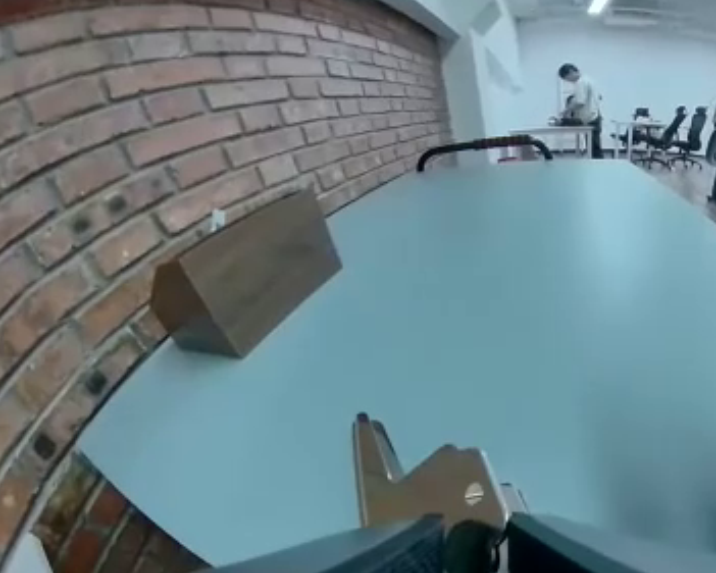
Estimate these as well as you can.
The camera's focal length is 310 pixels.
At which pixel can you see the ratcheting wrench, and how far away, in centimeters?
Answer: no ratcheting wrench in view
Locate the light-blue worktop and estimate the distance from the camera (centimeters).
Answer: (637,335), 15.7 cm
